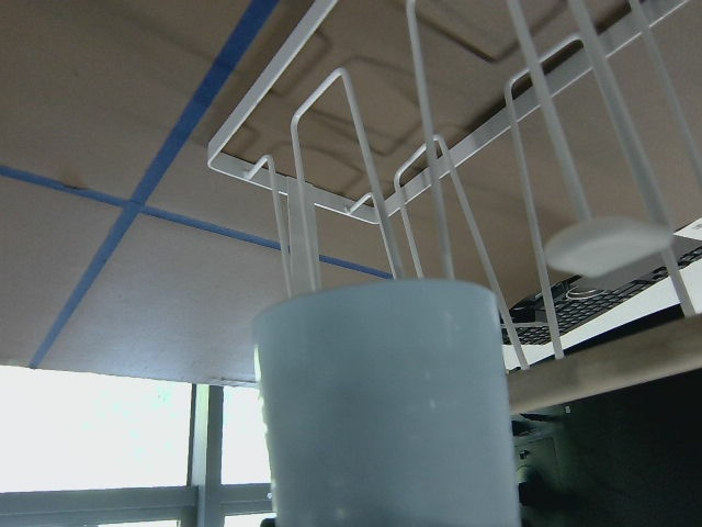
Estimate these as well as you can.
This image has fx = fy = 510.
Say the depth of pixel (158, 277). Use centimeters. Pixel (158, 277) sits about 43.8 centimeters away.
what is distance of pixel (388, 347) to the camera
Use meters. Its depth is about 0.104 meters.
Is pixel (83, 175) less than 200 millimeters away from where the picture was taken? no
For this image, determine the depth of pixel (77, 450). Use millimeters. It's roughly 1820 millimeters from the lens.
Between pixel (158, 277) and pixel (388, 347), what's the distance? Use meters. Straight line: 0.377 meters.
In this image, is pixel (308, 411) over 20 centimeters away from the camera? no
